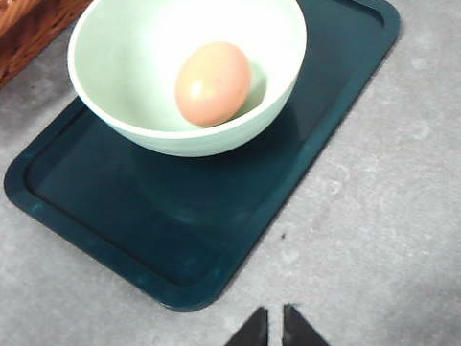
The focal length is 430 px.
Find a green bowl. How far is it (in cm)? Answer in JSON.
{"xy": [143, 83], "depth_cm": 29.0}
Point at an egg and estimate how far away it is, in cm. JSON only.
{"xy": [214, 81], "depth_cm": 25.4}
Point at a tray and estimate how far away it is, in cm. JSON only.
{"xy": [200, 219], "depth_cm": 26.5}
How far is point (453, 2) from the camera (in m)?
0.335
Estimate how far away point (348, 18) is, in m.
0.326
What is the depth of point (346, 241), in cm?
26.1
